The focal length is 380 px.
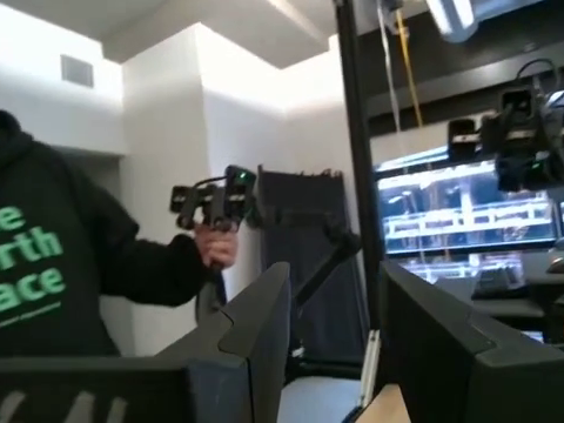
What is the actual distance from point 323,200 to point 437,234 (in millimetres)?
1162

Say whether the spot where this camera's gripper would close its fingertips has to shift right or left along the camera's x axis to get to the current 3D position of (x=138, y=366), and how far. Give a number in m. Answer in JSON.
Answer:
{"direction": "left", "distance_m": 0.030}

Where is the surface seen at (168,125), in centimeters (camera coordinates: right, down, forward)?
(-105.2, -80.7, 362.4)

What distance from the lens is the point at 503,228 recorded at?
10.975 feet

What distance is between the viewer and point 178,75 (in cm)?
357.0

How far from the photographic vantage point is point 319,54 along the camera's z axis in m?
3.87

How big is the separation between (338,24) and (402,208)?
3201 mm

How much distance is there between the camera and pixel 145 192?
3772mm

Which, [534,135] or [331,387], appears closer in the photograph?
[534,135]

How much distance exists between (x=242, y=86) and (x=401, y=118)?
163.1cm

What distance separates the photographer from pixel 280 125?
4.03 m

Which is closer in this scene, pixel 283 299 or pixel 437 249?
pixel 283 299

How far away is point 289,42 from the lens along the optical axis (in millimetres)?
3790

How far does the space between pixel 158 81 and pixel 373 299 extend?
351.2 centimetres

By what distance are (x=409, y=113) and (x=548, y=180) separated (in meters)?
3.48

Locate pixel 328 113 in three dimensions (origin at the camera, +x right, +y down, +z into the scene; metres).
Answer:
(0.464, -0.967, 3.753)

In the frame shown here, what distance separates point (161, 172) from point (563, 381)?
3828 millimetres

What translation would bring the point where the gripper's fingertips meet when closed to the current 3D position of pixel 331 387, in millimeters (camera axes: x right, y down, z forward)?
(91, 355, 697)

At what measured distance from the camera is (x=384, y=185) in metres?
3.97

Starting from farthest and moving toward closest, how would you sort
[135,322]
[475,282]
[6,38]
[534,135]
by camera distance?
[135,322] → [6,38] → [475,282] → [534,135]

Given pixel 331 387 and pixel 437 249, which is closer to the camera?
pixel 331 387

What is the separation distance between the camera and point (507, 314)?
97.9 centimetres

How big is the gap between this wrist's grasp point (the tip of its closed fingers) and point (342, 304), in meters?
3.45

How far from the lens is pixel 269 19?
3.48 meters

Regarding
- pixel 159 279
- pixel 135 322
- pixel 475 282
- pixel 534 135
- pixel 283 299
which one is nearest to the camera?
pixel 283 299

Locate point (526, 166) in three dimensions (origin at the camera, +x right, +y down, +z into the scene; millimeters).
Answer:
(369, -68, 552)

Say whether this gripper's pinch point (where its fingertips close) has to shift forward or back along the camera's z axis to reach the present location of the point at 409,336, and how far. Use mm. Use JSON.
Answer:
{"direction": "back", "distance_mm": 28}
